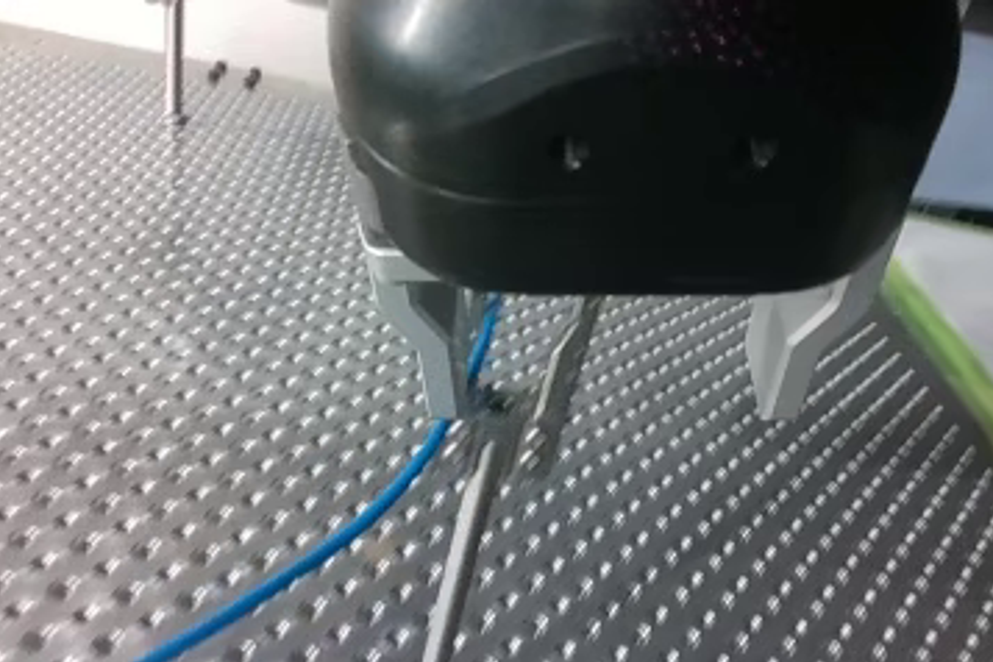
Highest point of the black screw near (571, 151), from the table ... 21.9 centimetres
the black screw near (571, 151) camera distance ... 7.9 centimetres
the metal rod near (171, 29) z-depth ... 57.8 centimetres
